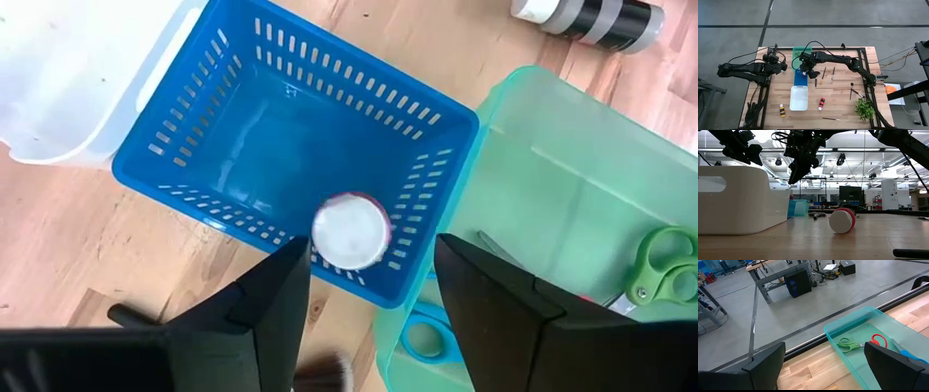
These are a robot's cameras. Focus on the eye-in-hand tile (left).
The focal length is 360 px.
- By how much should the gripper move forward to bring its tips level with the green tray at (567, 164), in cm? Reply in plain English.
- Along where the gripper points, the separation between its tips and the green tray at (567, 164) is 15.3 cm.
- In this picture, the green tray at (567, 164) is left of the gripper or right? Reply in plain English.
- To line up with the green tray at (567, 164), the gripper must shift right.
